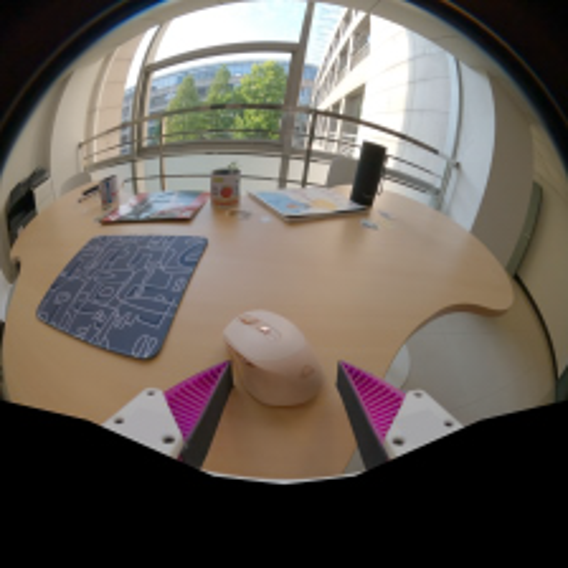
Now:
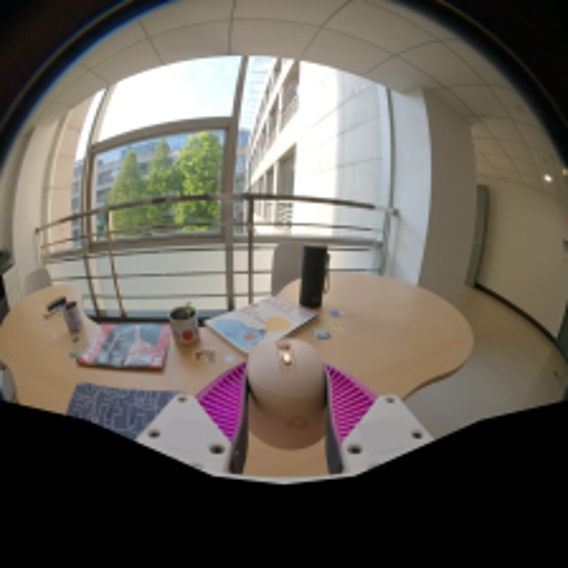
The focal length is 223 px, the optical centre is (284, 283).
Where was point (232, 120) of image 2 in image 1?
[299, 47]
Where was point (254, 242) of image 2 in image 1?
[312, 156]
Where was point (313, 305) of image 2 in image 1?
[363, 202]
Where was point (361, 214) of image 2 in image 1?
[424, 155]
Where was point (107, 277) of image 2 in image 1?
[154, 178]
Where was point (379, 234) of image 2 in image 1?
[438, 180]
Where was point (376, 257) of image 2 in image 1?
[432, 201]
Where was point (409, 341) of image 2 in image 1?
[456, 263]
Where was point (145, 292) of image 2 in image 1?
hidden
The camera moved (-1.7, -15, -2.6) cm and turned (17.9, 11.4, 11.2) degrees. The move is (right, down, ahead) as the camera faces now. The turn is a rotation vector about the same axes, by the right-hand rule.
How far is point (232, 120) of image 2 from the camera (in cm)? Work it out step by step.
Same point in image 1: (299, 47)
Lens distortion: too large to triangulate
Depth by eye ≈ 145.5 cm
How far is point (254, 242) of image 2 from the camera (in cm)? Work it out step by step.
Same point in image 1: (312, 156)
Lens distortion: too large to triangulate
Depth by eye ≈ 188.0 cm
